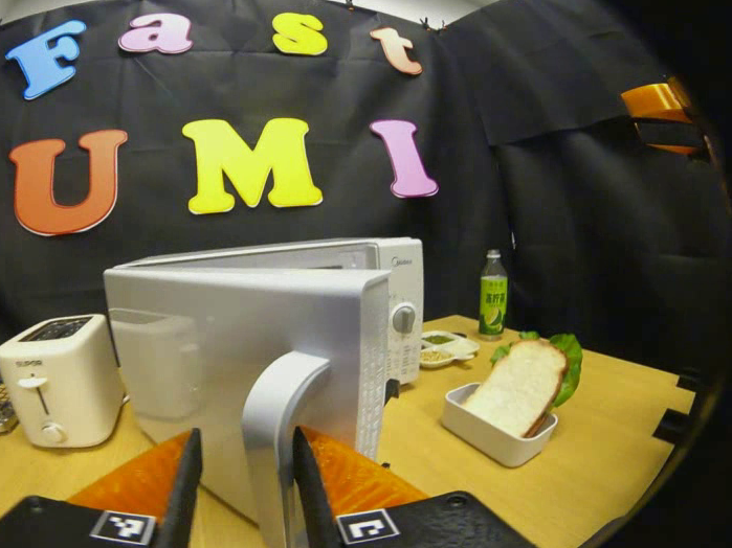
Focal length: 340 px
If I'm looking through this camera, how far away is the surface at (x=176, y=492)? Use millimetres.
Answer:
70 mm
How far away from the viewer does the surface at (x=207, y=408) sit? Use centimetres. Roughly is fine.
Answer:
18 cm
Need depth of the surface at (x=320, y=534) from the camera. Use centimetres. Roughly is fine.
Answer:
6 cm
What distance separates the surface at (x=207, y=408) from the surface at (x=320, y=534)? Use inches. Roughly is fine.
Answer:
6 in
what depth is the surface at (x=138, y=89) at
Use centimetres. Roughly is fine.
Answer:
58 cm
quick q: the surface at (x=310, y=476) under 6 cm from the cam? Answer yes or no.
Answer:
no
